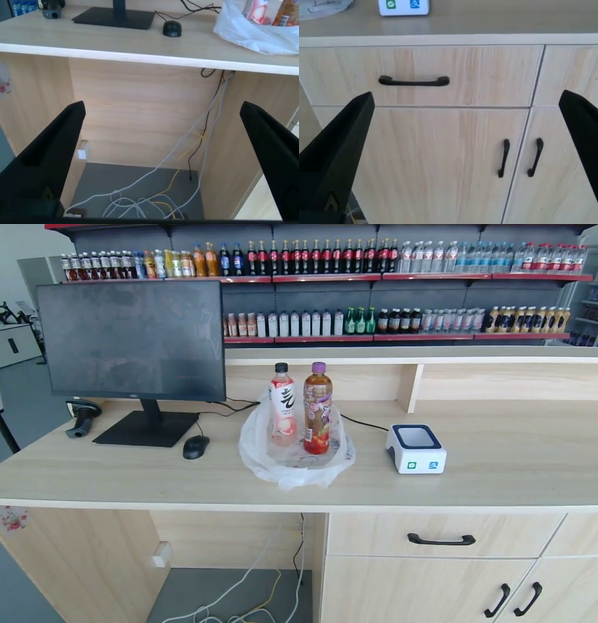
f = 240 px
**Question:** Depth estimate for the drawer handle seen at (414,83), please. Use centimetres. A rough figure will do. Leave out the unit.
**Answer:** 43

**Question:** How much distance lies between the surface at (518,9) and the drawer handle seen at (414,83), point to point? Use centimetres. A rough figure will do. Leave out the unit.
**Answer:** 26

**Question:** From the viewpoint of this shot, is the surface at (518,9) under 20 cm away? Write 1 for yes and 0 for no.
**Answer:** 0

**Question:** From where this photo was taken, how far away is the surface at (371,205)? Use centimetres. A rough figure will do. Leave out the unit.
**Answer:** 74

